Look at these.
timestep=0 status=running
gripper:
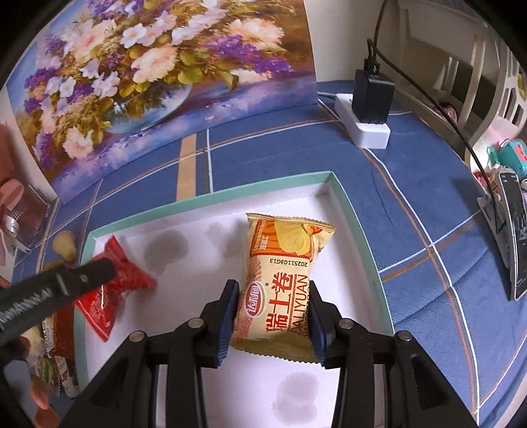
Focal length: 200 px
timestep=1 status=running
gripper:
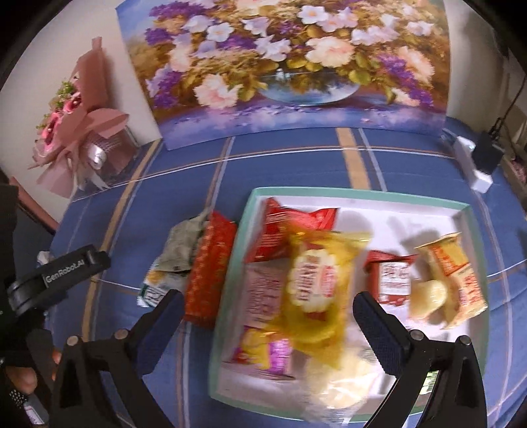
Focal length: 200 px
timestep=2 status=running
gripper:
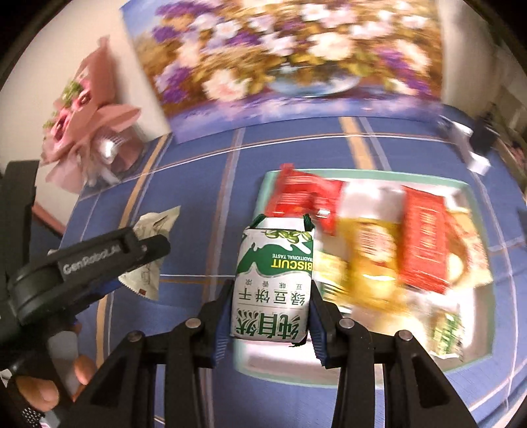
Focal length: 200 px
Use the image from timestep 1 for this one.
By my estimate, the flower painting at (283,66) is 243 millimeters from the camera.
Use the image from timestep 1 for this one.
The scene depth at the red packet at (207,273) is 186 millimeters.
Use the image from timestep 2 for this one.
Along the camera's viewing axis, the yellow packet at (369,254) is 146 millimeters out.
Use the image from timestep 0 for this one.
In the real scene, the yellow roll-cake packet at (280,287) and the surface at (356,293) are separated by 84 millimeters, point to point.
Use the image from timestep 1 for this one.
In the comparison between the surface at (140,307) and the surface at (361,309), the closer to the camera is the surface at (361,309).
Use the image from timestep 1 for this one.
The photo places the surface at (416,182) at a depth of 230 millimeters.
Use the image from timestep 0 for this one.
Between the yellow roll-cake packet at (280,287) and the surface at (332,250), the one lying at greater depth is the surface at (332,250).
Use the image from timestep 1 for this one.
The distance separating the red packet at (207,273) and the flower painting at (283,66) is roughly 321 millimeters.
